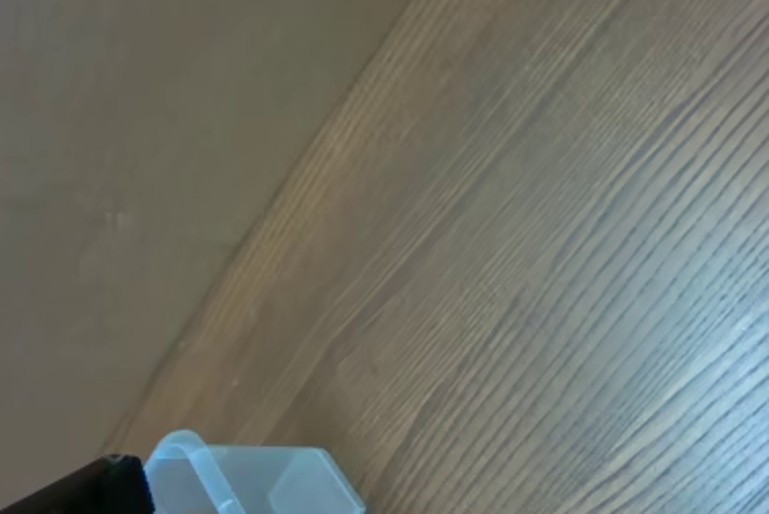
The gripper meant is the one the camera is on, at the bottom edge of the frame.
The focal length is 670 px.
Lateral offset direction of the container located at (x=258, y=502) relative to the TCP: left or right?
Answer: left
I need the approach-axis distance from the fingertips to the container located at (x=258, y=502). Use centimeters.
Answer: 25.6
